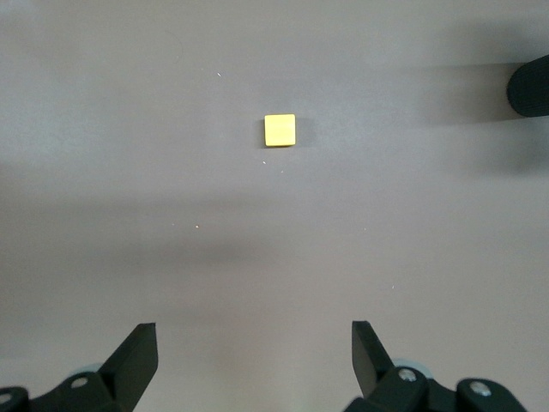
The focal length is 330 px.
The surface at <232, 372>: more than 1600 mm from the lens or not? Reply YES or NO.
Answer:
NO
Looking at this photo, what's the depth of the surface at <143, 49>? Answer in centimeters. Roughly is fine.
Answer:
The surface at <143, 49> sits about 58 cm away.
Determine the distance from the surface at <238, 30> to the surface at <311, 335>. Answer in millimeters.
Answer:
Looks like 582 mm.
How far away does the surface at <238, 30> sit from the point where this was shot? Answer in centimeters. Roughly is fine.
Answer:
Approximately 57 cm.
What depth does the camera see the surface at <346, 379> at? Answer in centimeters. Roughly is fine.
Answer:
Looks like 67 cm.
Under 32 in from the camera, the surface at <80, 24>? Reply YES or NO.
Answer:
YES
